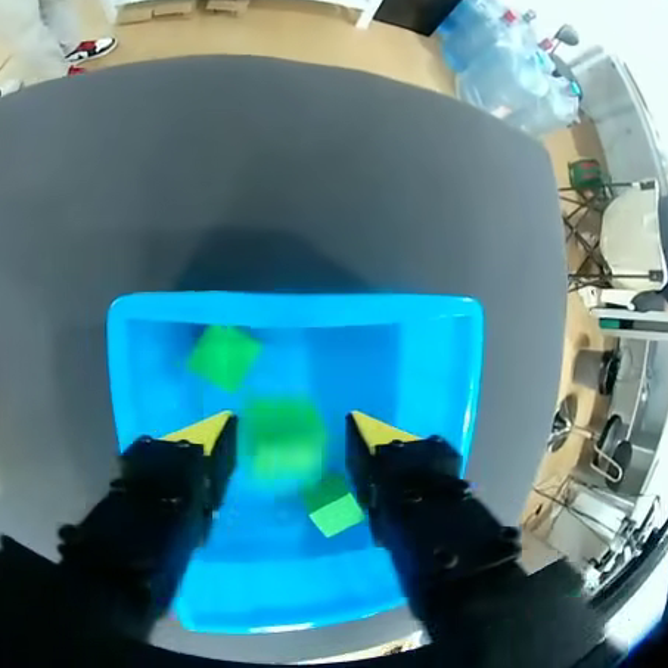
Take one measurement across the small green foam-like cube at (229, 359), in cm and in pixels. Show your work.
Physical size ~ 3.4 cm
Opposite edges: (197, 340), (248, 370)
Size in the image = sqrt((248 - 197)**2 + (370 - 340)**2) = 59 px
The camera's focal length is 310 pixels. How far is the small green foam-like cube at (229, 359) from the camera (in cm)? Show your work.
Distance from the camera = focal length * physical size / size in the image = 310 * 3.4 / 59 = 17.9 cm
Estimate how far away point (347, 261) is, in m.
0.195
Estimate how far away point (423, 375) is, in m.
0.172
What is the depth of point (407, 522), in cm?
5.8
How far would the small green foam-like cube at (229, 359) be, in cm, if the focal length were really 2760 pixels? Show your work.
Distance from the camera = focal length * physical size / size in the image = 2760 * 3.4 / 59 = 159.1 cm
